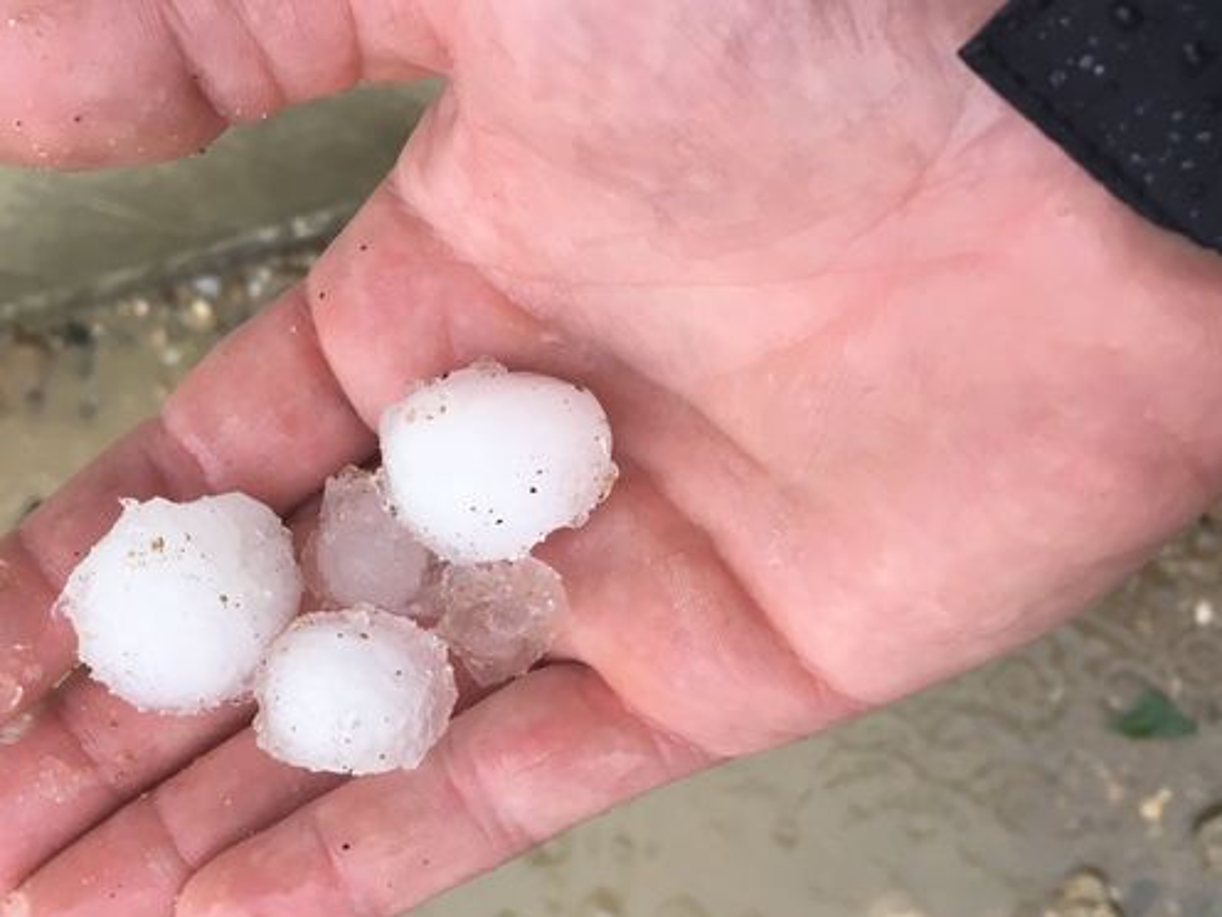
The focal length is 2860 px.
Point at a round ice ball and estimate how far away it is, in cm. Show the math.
Location: (183, 600)
Opposite edges: (89, 666), (287, 528)
Apparent span = sqrt((287 - 89)^2 + (666 - 528)^2) = 241 px
Physical span: about 3.0 cm
Distance = focal length * physical span / apparent span = 2860 * 3.0 / 241 = 35.6 cm
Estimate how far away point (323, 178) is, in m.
0.446
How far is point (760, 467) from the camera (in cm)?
35.3
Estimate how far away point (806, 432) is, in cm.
34.6
